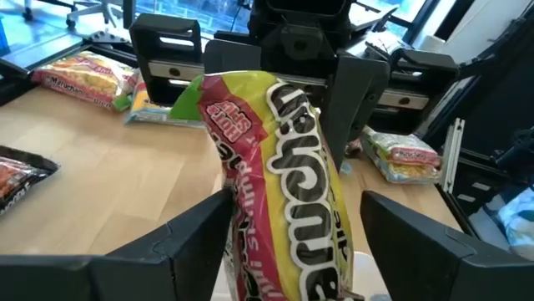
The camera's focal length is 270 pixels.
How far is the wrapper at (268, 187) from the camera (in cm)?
9.3
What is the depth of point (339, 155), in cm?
12.9
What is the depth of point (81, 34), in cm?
228.9
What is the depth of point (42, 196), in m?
0.274
